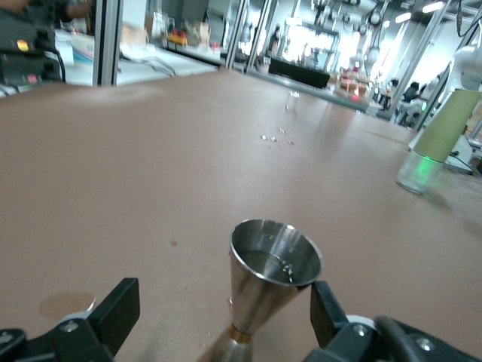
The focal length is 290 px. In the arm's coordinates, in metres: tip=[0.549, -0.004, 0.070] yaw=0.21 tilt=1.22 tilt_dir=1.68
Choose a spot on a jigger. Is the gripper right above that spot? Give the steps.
Jigger: at (276, 262)
Going straight down, the gripper lands at: (224, 294)
Gap right in the picture ~ 0.027 m
Gap up in the picture ~ 0.016 m
Picture right, in the arm's axes = (cos(yaw), sin(yaw)) = (cos(0.21), sin(0.21)) = (0.978, 0.208)
Picture up, in the arm's axes = (-sin(yaw), cos(yaw)) = (-0.208, 0.978)
Move = gap right * picture right + gap up * picture up = 0.027 * (0.978, 0.208) + 0.016 * (-0.208, 0.978) = (0.023, 0.021) m
Goal = tip + move = (0.549, -0.004) + (0.023, 0.021) = (0.572, 0.017) m
Length of the move = sqrt(0.023**2 + 0.021**2) = 0.031 m
Lined up (within 0.02 m)? 0.031 >= 0.02, so no
